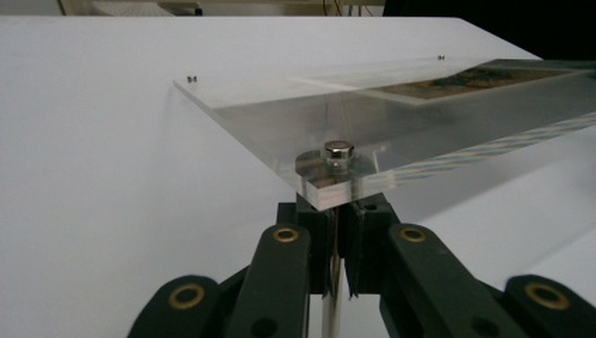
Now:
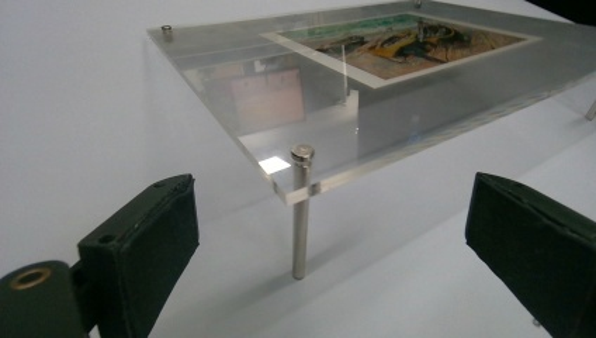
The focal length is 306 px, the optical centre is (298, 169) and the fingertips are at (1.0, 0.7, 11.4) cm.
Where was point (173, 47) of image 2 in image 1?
[198, 91]
